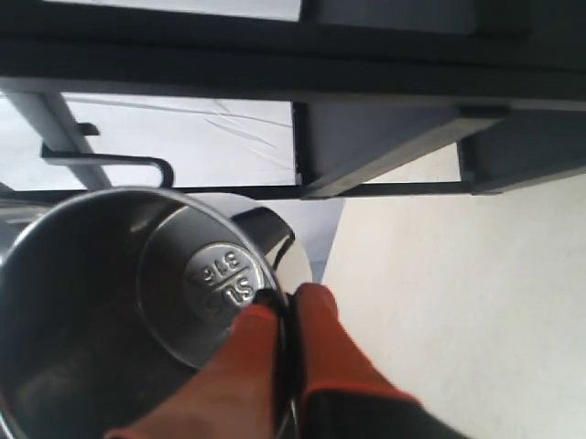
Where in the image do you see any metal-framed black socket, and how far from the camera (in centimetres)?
I don't see the metal-framed black socket anywhere in the frame.
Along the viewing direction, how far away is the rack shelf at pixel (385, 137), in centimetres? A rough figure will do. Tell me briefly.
About 22 centimeters from the camera.
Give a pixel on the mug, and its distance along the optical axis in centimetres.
(101, 302), 15 centimeters
